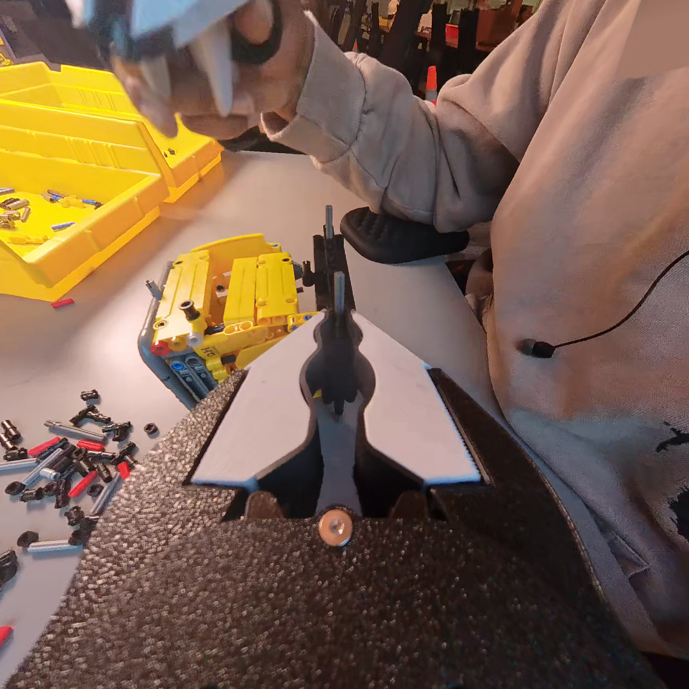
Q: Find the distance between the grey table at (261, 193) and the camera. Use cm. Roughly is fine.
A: 47 cm
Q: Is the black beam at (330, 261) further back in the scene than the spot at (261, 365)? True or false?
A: true
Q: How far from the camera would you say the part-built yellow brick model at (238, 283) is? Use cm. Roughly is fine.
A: 18 cm
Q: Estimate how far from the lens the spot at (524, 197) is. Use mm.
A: 241 mm
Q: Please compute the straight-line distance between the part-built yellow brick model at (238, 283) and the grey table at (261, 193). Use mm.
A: 368 mm
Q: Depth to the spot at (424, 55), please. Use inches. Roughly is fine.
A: 141 in
